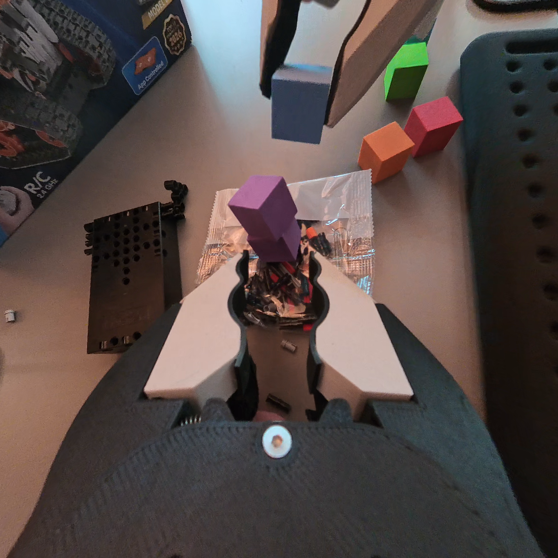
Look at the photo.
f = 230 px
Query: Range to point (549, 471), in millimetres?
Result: 110 mm
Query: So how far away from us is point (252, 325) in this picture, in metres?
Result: 0.168 m
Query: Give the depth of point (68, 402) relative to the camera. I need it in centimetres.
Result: 17.2 cm
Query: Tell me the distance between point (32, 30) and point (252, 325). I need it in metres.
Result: 0.266 m
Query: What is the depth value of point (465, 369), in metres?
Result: 0.142 m
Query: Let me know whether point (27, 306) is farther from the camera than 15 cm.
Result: yes
